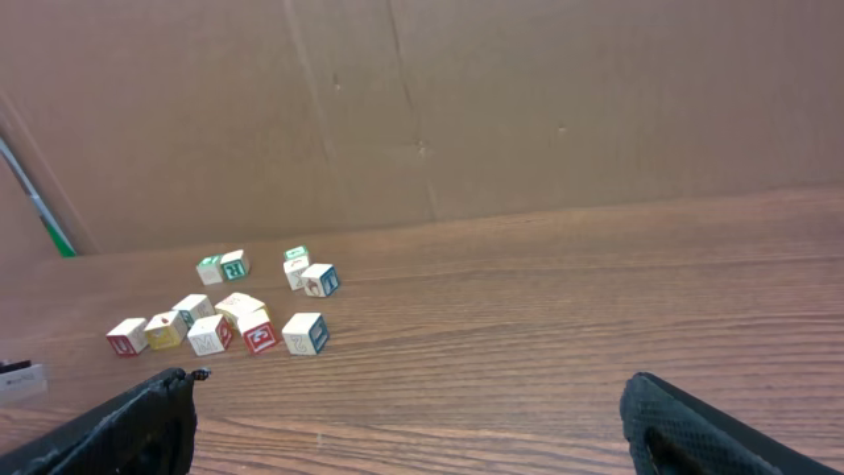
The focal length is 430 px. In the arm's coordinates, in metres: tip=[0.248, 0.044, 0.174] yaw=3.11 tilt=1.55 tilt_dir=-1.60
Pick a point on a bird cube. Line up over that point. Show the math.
Bird cube: pixel (306, 330)
Going straight down, the gripper lands: below the image
Gap right in the image ≈ -0.147 m
Gap up in the image ≈ 0.262 m
Image right, in the arm's axes = (cos(yaw), sin(yaw)) = (cos(3.11), sin(3.11)) = (-1.000, 0.032)
Image up, in the arm's axes = (-sin(yaw), cos(yaw)) = (-0.032, -1.000)
Move = gap right · image right + gap up · image up = -0.147 · (-1.000, 0.032) + 0.262 · (-0.032, -1.000) = (0.139, -0.267) m
New position = tip + move = (0.248, 0.044) + (0.139, -0.267) = (0.387, -0.223) m
Length of the move = √(0.139² + (-0.267)²) = 0.301 m
Already lined up (within 0.02 m)? 0.301 ≥ 0.02, so no
